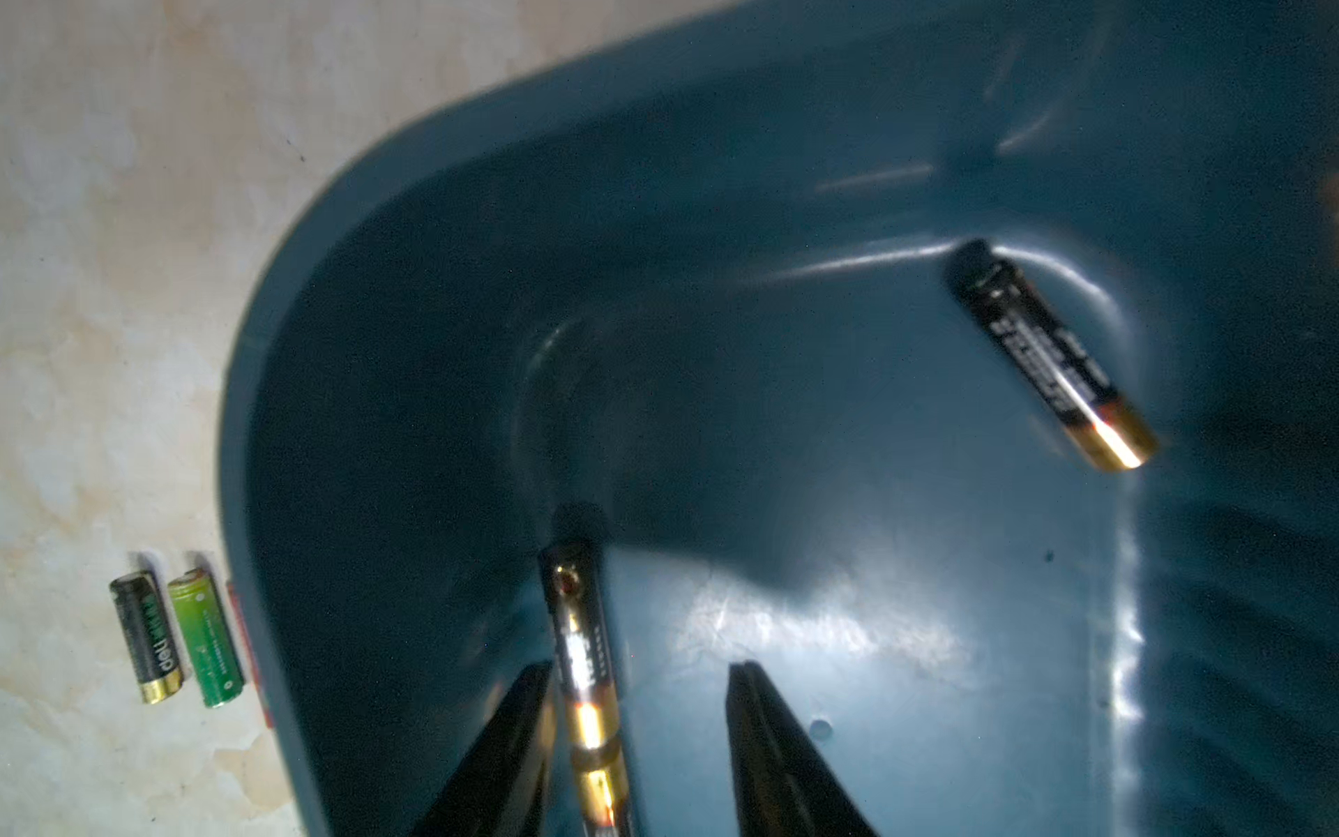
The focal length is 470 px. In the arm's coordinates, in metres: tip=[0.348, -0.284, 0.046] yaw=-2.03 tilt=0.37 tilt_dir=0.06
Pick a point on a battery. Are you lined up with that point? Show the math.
Battery: at (584, 651)
Going straight down, the gripper lands at: (672, 613)
Offset right in the image ≈ -0.022 m
Offset up in the image ≈ -0.008 m
Image right, in the arm's axes = (cos(yaw), sin(yaw)) = (cos(-2.03), sin(-2.03)) = (-0.443, -0.896)
Image up, in the arm's axes = (-sin(yaw), cos(yaw)) = (0.896, -0.443)
Move = offset right × image right + offset up × image up = -0.022 × (-0.443, -0.896) + (-0.008) × (0.896, -0.443) = (0.003, 0.023) m
New position = tip + move = (0.348, -0.284) + (0.003, 0.023) = (0.351, -0.261) m
Distance to move = √(0.003² + 0.023²) = 0.023 m
Lined up (within 0.02 m)? 0.023 ≥ 0.02, so no
